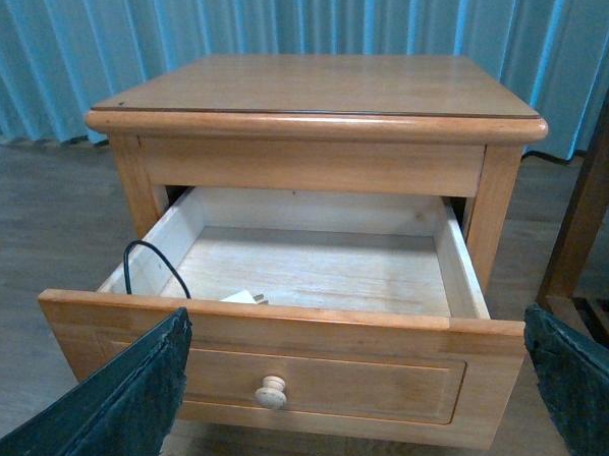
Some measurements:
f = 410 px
Question: What's the lateral misalignment of the round knob @ (271, 391) relative to the jaws?
Answer: Left 1.7 in.

Question: Horizontal alignment with the drawer @ (296, 328) requires moving which way, left or right?
Answer: Left.

Question: How much more must the gripper move forward for its fingers to be level with the drawer @ (296, 328)?
Answer: Approximately 5.5 in.

Question: Distance from the jaw tips to the round knob @ (271, 391) along the approach axis?
Answer: Approximately 5.1 in.

